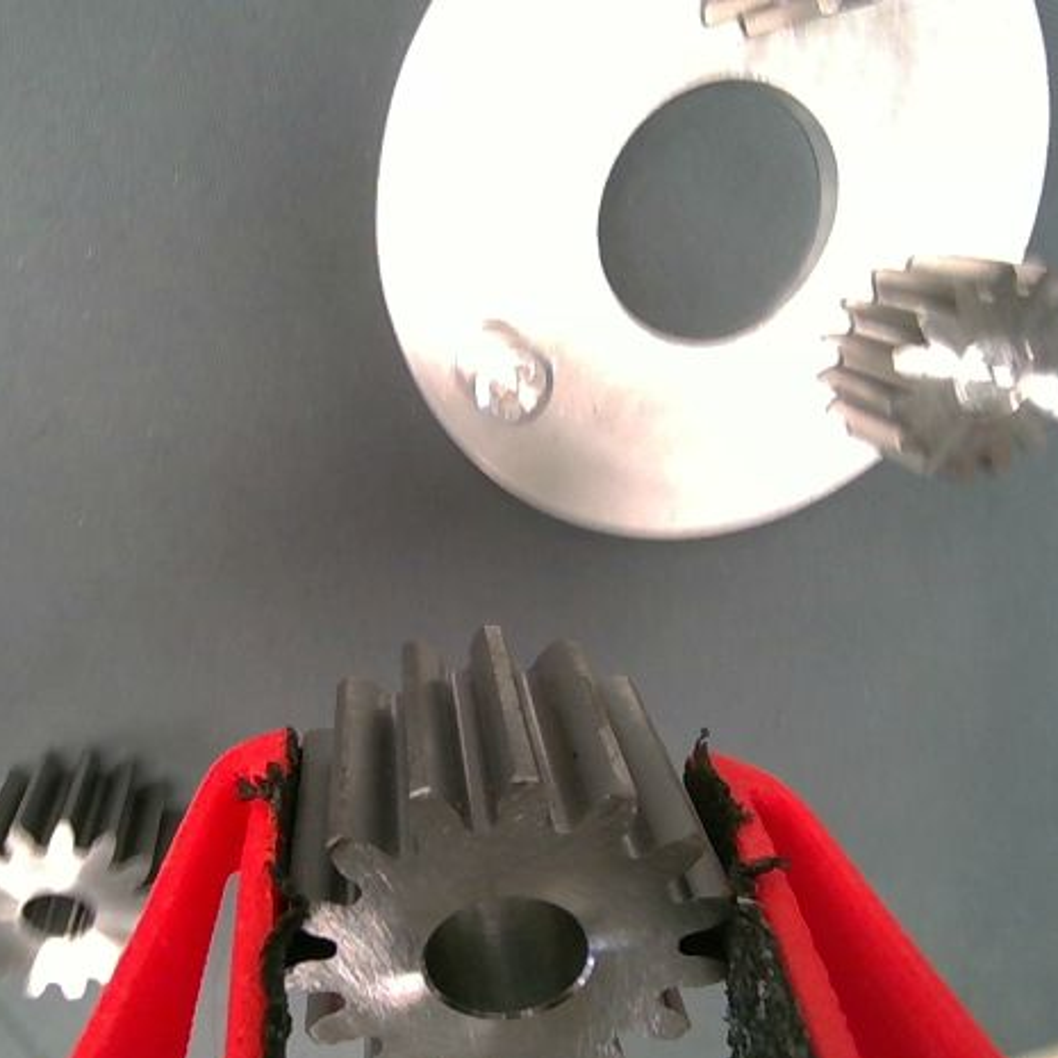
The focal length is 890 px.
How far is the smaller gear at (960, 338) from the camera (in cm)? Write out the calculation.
Actual span ~ 4.4 cm
Endpoints: (960, 260), (960, 476)
Span in pixels = 476 - 260 = 216 px
Depth = focal length * actual span / span in pixels = 890 * 4.4 / 216 = 18.1 cm
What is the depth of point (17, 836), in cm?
19.7
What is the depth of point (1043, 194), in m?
0.20
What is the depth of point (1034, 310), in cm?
16.6
